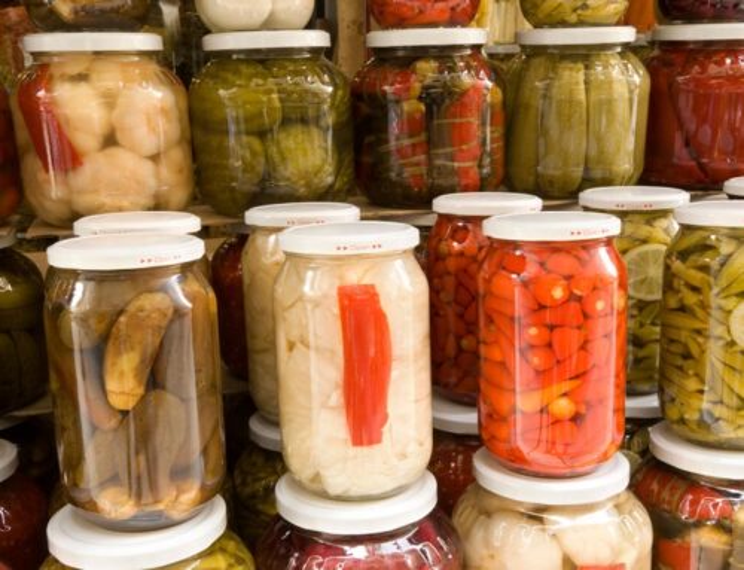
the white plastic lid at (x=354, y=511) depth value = 31.9 in
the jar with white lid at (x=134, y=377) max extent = 6.6 in
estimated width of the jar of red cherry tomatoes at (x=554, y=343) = 3.4 in
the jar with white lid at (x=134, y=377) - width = 3.8 in
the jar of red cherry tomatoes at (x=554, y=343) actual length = 6.3 in
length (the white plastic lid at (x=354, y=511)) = 3.7 in
